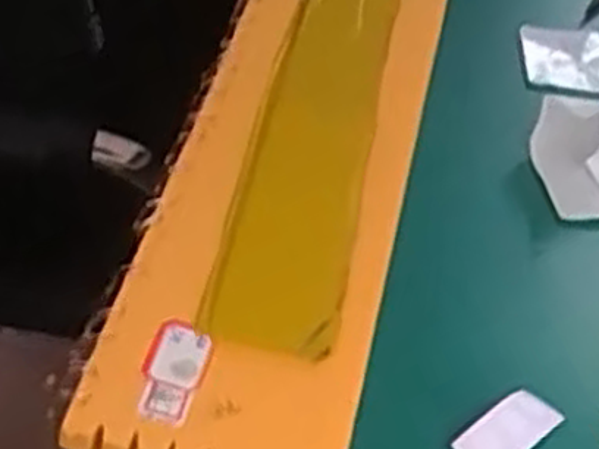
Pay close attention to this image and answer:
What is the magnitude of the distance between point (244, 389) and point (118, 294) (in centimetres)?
5.5

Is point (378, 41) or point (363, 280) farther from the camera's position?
point (378, 41)

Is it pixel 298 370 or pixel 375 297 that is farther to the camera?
pixel 375 297

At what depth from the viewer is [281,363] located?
34.9cm

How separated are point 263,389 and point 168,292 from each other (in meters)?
0.06

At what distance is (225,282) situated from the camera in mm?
365

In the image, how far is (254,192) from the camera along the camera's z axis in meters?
0.40

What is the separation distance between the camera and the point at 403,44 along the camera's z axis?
1.654 feet

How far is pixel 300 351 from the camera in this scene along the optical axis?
13.89 inches

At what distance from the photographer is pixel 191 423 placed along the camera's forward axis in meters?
0.33

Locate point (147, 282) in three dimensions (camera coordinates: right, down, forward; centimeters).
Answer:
(-5.3, 2.0, 36.9)

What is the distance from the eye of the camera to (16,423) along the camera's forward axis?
127.3 centimetres

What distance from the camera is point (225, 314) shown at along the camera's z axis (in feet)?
1.17

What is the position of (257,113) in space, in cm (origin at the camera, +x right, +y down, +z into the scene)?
(-1.8, -4.6, 44.8)

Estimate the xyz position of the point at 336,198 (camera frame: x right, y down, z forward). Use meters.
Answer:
(0.014, -0.010, 0.412)

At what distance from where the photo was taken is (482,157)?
1.595 ft

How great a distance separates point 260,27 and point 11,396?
895 mm

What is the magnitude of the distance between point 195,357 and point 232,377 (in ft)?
0.05

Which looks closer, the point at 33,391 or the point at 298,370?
the point at 298,370

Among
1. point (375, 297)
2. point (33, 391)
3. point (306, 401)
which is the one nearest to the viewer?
point (306, 401)

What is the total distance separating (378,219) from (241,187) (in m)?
0.06

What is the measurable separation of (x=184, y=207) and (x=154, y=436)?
0.360 feet

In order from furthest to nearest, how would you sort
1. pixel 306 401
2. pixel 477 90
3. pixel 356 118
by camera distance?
pixel 477 90, pixel 356 118, pixel 306 401
